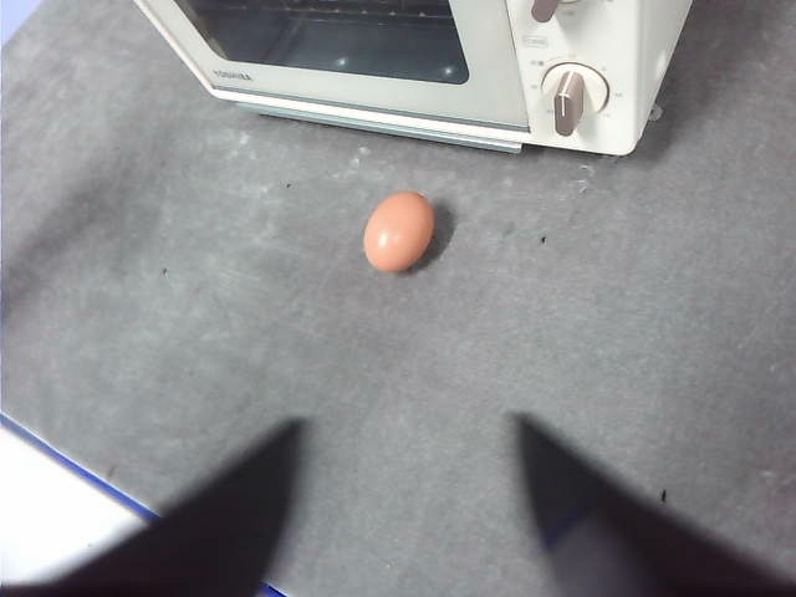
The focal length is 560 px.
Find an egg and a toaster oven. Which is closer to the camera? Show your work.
Egg: at (399, 229), depth ~ 36.2 cm
Toaster oven: at (504, 75), depth ~ 32.8 cm
Compare the depths: 32.8 < 36.2
Answer: toaster oven
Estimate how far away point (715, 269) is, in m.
0.323
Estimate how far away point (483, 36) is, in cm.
30.9
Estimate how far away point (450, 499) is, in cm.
31.1
